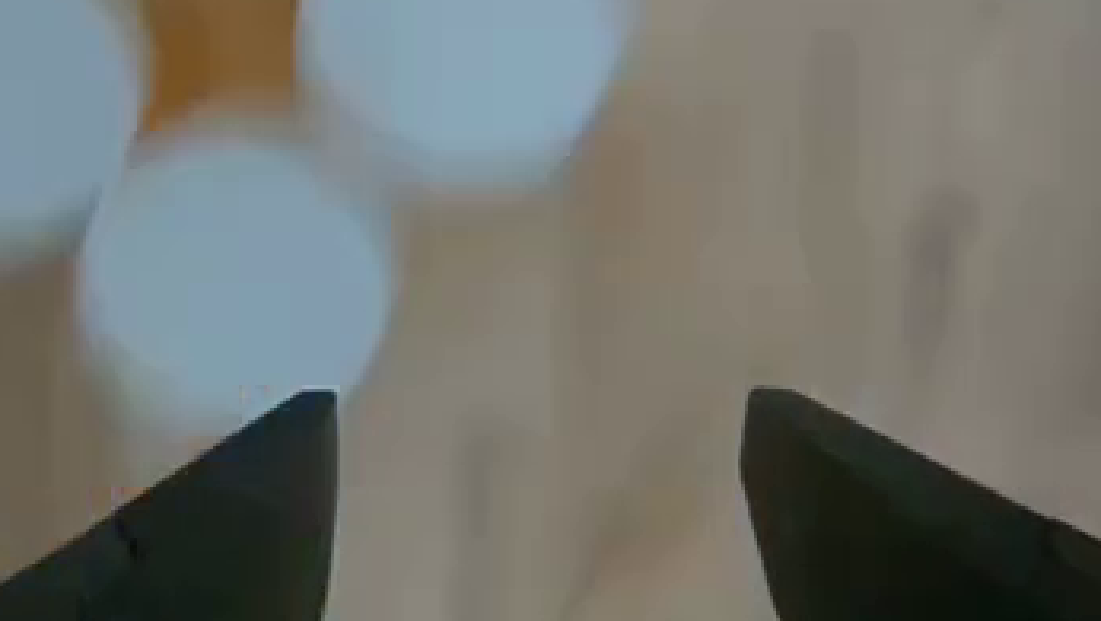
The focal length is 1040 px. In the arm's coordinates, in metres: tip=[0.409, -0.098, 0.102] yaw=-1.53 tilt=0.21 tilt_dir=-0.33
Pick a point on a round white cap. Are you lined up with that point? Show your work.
Round white cap: pixel (466, 1)
Going straight down, the gripper lands at: (454, 253)
Offset right in the picture ~ -0.004 m
Offset up in the picture ~ 0.047 m
Picture right, in the arm's axes = (cos(yaw), sin(yaw)) = (cos(-1.53), sin(-1.53)) = (0.041, -0.999)
Picture up, in the arm's axes = (-sin(yaw), cos(yaw)) = (0.999, 0.041)
Move = offset right * picture right + offset up * picture up = -0.004 * (0.041, -0.999) + 0.047 * (0.999, 0.041) = (0.047, 0.006) m
Target = tip + move = (0.409, -0.098) + (0.047, 0.006) = (0.456, -0.092) m
Length of the move = sqrt(0.047**2 + 0.006**2) = 0.047 m
Lined up (within 0.02 m)? 0.047 >= 0.02, so no
